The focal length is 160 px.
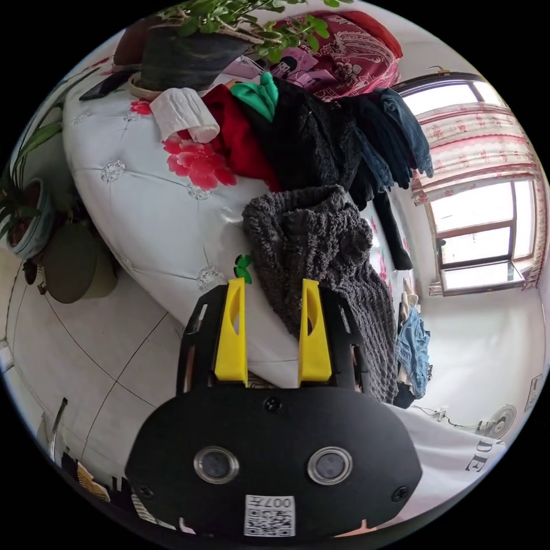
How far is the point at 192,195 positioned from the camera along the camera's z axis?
0.510 feet

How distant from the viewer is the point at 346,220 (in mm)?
192

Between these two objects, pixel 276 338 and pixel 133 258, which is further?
pixel 276 338

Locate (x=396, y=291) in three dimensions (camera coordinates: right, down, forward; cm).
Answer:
(64.9, 6.6, 72.7)

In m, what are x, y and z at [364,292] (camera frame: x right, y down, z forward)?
(0.198, 0.028, 0.330)

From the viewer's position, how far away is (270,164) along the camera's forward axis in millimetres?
220

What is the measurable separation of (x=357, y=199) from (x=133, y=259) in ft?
1.91

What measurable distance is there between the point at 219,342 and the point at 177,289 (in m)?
0.10

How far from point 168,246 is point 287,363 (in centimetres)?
21.3

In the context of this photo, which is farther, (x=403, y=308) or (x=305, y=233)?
(x=403, y=308)

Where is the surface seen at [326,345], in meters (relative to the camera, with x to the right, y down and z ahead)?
(0.025, 0.032, 0.073)

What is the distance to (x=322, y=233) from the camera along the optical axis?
0.17 meters

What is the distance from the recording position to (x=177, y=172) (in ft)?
0.47

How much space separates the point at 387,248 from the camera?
0.70 meters

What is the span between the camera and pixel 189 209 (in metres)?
0.15

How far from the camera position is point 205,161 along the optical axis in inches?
6.62

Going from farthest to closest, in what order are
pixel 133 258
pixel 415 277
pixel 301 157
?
pixel 415 277 > pixel 301 157 > pixel 133 258

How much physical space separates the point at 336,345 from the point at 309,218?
129 mm

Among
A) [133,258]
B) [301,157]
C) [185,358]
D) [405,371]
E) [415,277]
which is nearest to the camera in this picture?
[185,358]

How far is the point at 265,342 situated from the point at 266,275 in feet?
0.29

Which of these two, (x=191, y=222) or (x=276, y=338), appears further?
(x=276, y=338)

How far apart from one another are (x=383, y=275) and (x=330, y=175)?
1.709 ft

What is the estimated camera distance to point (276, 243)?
161 millimetres
